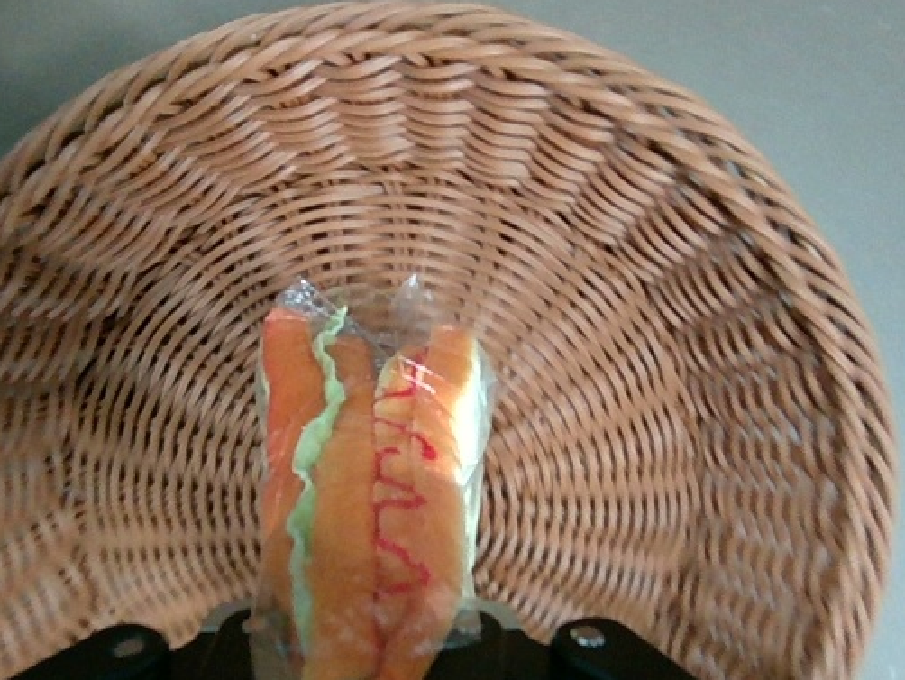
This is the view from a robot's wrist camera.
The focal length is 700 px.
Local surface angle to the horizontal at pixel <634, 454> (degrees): 1 degree
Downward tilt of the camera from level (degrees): 80 degrees
